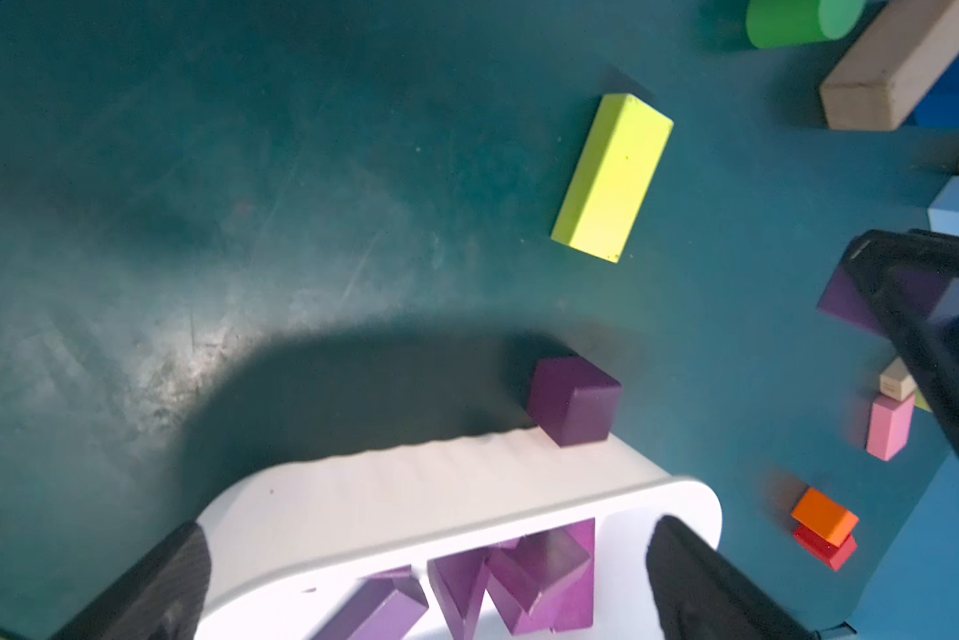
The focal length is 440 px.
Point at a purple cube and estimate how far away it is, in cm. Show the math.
Location: (573, 401)
Edges: (558, 445), (585, 359)
Apparent span = sqrt((585 - 558)**2 + (445 - 359)**2) = 90 px
Physical span ~ 4.1 cm
Distance from the camera = focal length * physical span / apparent span = 440 * 4.1 / 90 = 20.0 cm
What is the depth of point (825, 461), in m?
0.381
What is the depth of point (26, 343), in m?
0.137
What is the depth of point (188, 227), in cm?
14.4
